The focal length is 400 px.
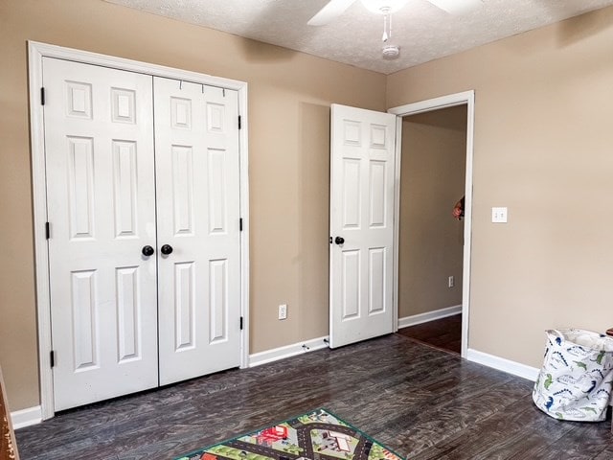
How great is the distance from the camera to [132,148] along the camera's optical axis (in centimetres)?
251

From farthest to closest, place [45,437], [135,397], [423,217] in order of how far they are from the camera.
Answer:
[423,217] → [135,397] → [45,437]

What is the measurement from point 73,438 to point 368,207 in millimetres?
2651

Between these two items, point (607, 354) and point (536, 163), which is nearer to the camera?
point (607, 354)

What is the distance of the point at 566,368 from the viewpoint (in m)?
2.32

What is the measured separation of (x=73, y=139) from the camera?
233 centimetres

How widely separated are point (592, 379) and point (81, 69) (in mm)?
3456

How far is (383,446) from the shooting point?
2070 mm

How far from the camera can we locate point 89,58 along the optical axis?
2.33 metres

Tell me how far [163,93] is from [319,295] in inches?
78.3

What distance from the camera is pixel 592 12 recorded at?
2.49 m

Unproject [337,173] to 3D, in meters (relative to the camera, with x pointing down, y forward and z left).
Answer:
(-0.47, 3.32, -0.26)

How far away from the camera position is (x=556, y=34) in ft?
8.73

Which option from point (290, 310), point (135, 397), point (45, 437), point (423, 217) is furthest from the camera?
point (423, 217)

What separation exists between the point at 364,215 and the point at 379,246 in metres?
0.35

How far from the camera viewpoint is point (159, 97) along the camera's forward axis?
2578 mm

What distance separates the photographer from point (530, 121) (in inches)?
111

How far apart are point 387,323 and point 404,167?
4.99 ft

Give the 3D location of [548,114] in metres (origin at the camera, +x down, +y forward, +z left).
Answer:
(-0.79, 2.73, -1.66)

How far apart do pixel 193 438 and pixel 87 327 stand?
0.94 meters

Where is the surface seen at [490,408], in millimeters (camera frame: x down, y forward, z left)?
(1105, 2457, -1141)

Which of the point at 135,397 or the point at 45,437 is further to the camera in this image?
the point at 135,397
